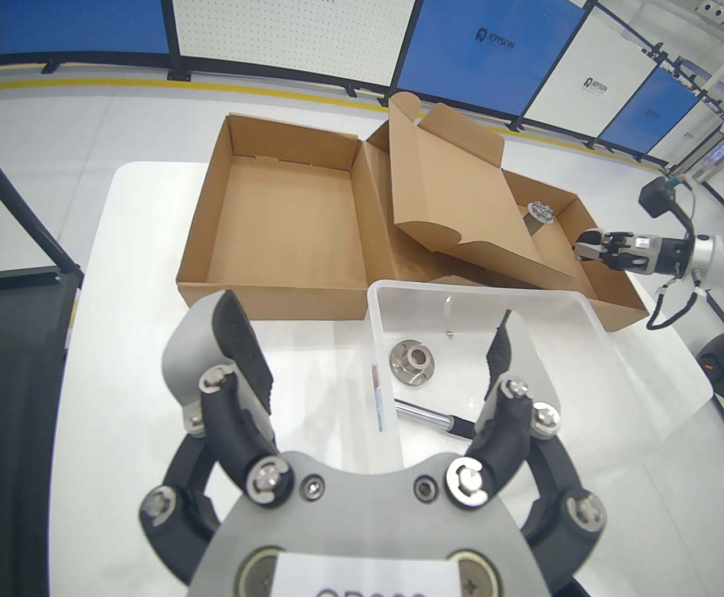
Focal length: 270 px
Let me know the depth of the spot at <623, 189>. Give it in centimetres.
Estimated at 253.1 centimetres.
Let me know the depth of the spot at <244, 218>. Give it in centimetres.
Estimated at 39.1 centimetres.
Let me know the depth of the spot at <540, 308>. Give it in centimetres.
Estimated at 35.3 centimetres.
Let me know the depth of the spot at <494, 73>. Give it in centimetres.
Estimated at 200.2 centimetres.
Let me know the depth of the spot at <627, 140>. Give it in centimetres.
Estimated at 294.0 centimetres.
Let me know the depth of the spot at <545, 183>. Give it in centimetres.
Estimated at 56.6 centimetres.
